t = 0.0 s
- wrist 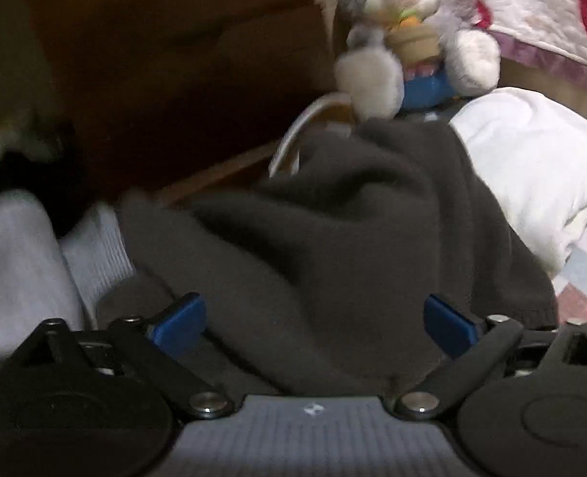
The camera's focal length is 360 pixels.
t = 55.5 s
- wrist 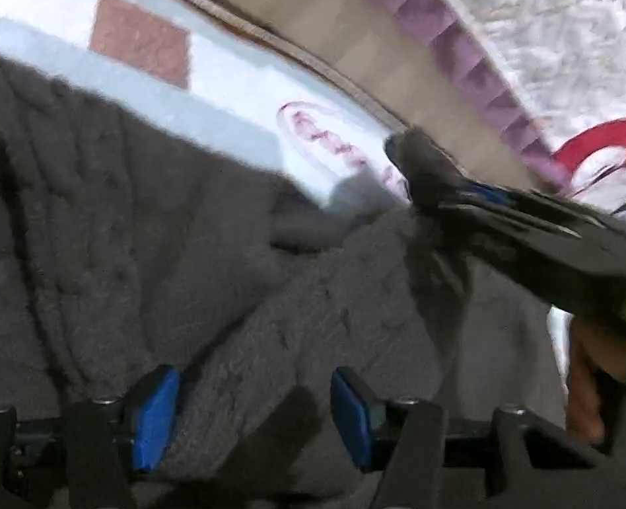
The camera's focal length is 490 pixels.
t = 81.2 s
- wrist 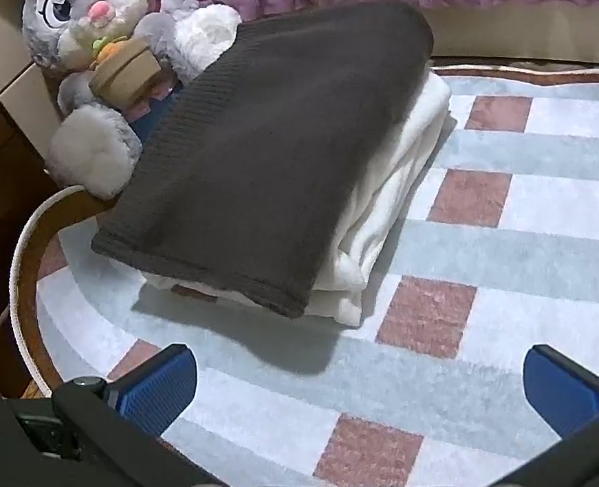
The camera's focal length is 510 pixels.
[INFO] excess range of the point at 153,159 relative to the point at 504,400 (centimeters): 15.0
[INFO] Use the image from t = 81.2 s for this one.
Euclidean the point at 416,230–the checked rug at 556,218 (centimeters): 13.1
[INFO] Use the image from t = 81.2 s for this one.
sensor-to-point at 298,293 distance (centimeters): 36.5
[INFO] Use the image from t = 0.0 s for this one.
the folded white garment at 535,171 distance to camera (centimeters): 33.5
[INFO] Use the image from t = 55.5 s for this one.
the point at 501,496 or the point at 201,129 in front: point at 501,496
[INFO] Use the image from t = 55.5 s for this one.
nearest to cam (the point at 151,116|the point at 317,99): point at 151,116
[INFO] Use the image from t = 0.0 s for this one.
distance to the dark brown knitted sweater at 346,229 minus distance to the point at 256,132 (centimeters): -24.3
